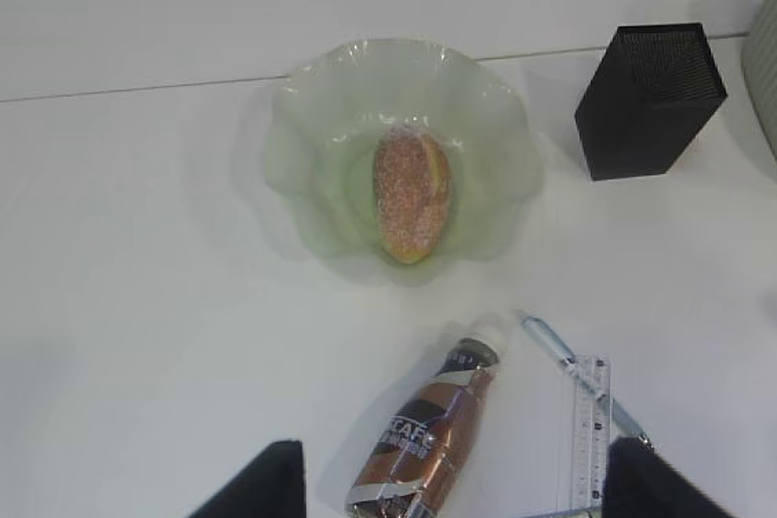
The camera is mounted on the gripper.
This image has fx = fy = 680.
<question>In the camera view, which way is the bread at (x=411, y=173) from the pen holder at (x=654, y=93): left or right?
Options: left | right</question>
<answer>left</answer>
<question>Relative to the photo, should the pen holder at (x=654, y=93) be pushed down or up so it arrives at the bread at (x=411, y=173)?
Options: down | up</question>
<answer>down</answer>
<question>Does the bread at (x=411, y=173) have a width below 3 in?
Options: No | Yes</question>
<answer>Yes</answer>
